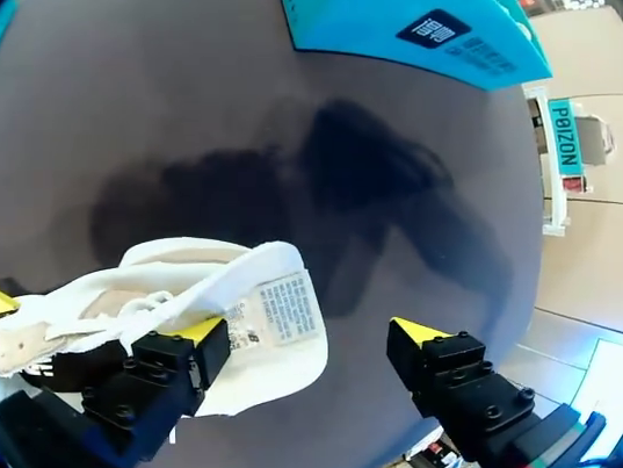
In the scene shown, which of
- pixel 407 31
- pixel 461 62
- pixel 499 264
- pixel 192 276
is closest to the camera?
pixel 192 276

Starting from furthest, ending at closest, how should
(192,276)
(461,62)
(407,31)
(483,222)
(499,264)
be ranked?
(499,264)
(483,222)
(461,62)
(407,31)
(192,276)

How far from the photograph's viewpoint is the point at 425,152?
0.23 meters

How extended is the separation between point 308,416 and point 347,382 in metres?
0.06

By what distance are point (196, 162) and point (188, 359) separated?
131mm

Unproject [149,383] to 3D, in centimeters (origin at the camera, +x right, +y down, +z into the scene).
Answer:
(-4.9, 4.6, 5.2)

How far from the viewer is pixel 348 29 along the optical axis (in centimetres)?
14.1

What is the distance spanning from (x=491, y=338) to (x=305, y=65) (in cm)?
54.4

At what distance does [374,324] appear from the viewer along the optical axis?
0.23m

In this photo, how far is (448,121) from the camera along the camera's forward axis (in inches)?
9.60

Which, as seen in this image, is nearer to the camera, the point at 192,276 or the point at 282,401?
the point at 192,276

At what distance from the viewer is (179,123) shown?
14.3 centimetres

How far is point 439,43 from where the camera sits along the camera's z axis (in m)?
0.16

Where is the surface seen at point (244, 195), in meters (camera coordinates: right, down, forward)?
(-0.048, -0.027, 0.168)

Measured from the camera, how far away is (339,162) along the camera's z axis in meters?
0.19

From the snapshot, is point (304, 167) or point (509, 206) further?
point (509, 206)

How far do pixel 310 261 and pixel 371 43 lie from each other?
0.20m

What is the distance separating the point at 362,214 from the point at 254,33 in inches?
7.34

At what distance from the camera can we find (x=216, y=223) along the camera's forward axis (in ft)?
0.53

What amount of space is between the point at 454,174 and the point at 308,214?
19.5 cm

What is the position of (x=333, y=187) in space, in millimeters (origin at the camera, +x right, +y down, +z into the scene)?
(18, -37, 193)

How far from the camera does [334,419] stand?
0.743ft

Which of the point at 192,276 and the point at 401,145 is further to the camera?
the point at 401,145
